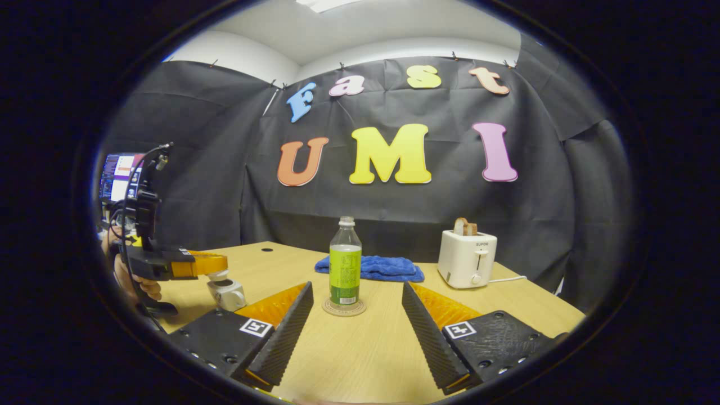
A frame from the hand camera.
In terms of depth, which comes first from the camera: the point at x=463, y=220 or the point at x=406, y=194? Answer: Weighing the point at x=463, y=220 against the point at x=406, y=194 for camera distance, the nearer is the point at x=463, y=220.
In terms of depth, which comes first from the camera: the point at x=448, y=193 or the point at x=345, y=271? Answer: Weighing the point at x=448, y=193 against the point at x=345, y=271 for camera distance, the nearer is the point at x=345, y=271.
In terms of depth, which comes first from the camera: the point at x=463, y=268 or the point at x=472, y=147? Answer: Weighing the point at x=463, y=268 against the point at x=472, y=147 for camera distance, the nearer is the point at x=463, y=268.
